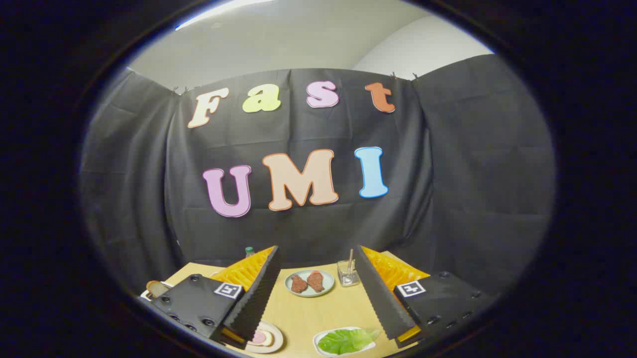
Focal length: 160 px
What depth does the camera see the surface at (424,232) at (inches)? Answer: 34.0
When you look at this photo, can you tell me which of the two, the surface at (343,293) or the surface at (255,237), is positioned farther away from the camera that took it? Answer: surface at (255,237)
what is the distance from camera to the surface at (228,161) minus the distance to the pale plate at (309,292)
(in inches) Answer: 10.8
In this picture, how far from the camera is the surface at (368,200) (inches)? Answer: 34.0
What's the depth of the surface at (225,198) in this frame (inches)? Answer: 30.3
Please tell me the depth of the surface at (300,198) as seen from the camera. (in inches) Answer: 32.3
